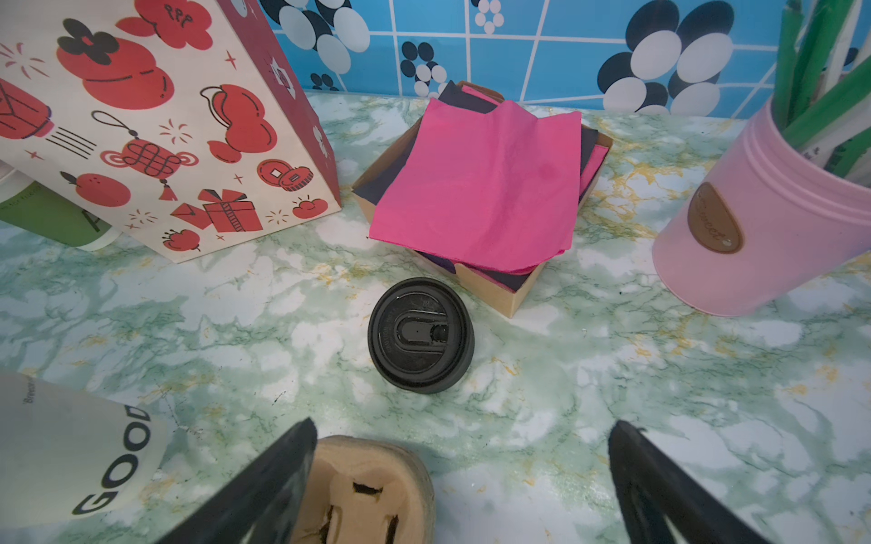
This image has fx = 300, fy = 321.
[request] Would the fingertips end up beyond the gift bag located at (159, 118) if the gripper moved forward exactly 10 cm? Return JSON.
[reply] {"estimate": false}
[request] vertically in the picture, does the gift bag located at (159, 118) go down or up to reach the lid located at (422, 335)? Return JSON.
[reply] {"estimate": "down"}
[request] The brown cardboard box located at (500, 297) is the target. Which way does the gift bag located at (159, 118) have to move in the image to reach it, right or left? Return JSON.
[reply] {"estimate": "right"}
[request] Toward the gift bag located at (159, 118): must the lid located at (422, 335) shift left or right in the frame? Return JSON.
[reply] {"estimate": "left"}
[request] To put the gift bag located at (159, 118) at the brown cardboard box located at (500, 297), which way in the frame must it move? Answer with up or down. Return JSON.
[reply] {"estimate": "down"}
